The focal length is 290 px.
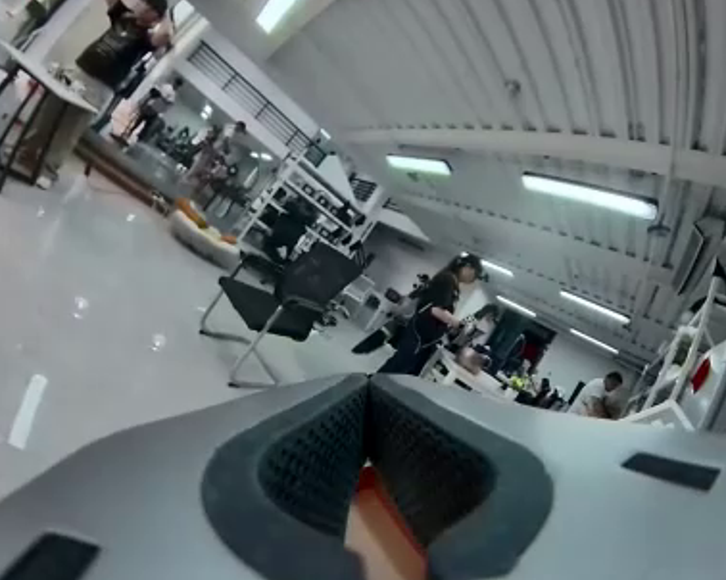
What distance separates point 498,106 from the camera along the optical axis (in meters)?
2.22

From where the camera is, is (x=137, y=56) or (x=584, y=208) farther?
(x=584, y=208)

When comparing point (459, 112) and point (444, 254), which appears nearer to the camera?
point (459, 112)

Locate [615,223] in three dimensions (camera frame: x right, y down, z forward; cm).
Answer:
(288.9, -63.2, 263.1)

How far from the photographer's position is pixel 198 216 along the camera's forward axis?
10.427 feet

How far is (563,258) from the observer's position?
408.0 centimetres

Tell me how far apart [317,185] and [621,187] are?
4262mm

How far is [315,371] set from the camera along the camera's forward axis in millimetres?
2625

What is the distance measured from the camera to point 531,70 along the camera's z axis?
1.63 meters

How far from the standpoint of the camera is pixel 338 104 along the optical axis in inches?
150.96

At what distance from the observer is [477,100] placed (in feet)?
7.61

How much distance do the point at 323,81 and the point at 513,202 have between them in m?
3.24

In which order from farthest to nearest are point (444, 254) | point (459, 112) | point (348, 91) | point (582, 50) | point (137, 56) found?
1. point (444, 254)
2. point (348, 91)
3. point (459, 112)
4. point (137, 56)
5. point (582, 50)

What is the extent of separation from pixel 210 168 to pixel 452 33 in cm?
446.9

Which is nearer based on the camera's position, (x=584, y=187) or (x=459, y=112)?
(x=584, y=187)

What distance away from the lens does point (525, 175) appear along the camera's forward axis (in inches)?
94.93

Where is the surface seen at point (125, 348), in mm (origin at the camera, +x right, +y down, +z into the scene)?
(-1150, 332, 1213)

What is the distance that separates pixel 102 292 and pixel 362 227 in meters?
4.39

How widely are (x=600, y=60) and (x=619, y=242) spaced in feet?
8.21

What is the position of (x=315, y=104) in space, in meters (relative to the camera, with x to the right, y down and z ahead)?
(-0.812, -3.093, 4.201)

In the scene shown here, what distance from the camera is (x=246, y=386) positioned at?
5.609 feet

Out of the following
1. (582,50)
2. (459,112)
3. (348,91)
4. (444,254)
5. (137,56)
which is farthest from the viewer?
(444,254)

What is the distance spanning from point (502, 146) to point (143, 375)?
3.30m
